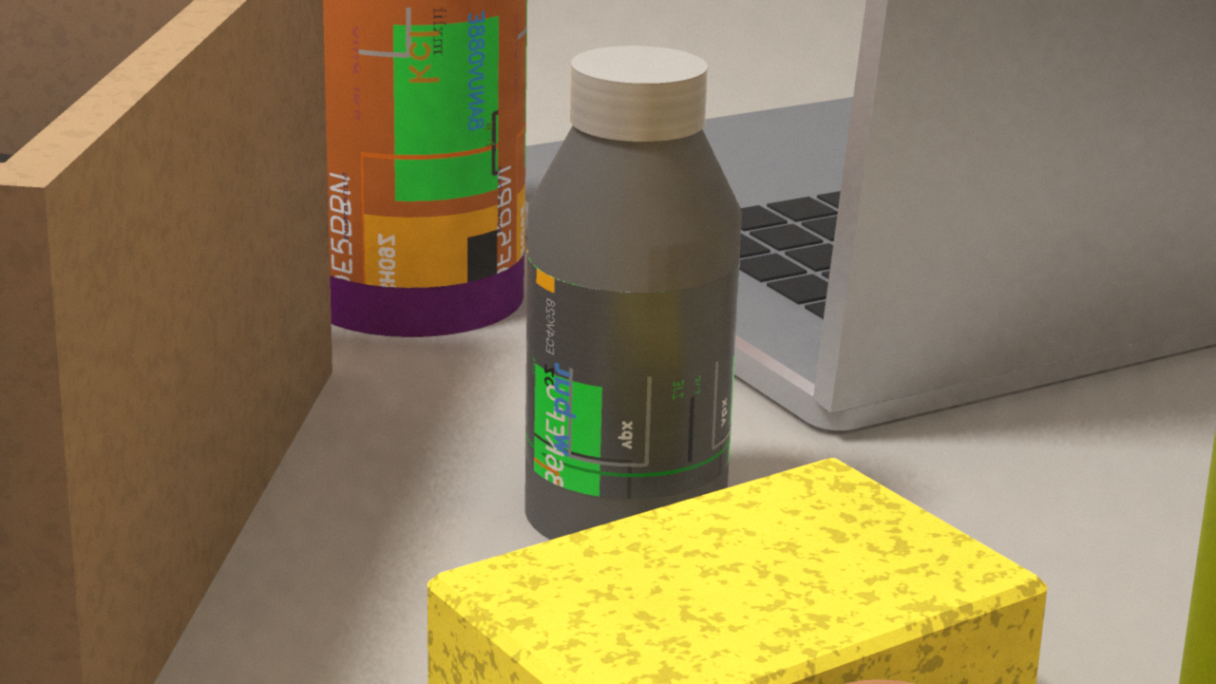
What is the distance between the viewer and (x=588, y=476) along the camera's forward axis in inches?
19.84

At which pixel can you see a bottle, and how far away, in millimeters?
(630, 298), 485 millimeters

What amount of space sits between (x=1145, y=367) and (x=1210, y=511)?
0.31 meters

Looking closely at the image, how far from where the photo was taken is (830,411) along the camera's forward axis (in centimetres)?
56.5

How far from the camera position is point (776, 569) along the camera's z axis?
1.421 ft

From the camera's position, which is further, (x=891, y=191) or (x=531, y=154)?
(x=531, y=154)

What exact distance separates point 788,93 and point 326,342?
1.037 feet

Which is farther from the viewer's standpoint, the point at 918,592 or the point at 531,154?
the point at 531,154

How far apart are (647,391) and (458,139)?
5.52 inches

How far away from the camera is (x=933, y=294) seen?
565 millimetres

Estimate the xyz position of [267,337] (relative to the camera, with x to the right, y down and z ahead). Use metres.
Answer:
(-0.081, -0.001, 0.530)

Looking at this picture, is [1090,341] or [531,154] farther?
[531,154]

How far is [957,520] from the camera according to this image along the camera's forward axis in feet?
1.74

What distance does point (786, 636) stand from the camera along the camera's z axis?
41.0 centimetres

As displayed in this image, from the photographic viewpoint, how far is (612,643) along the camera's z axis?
40.6 centimetres

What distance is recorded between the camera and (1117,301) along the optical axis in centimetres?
60.2

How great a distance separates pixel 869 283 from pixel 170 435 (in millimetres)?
185

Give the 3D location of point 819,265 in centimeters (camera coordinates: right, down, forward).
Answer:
(6.2, -2.2, 65.0)
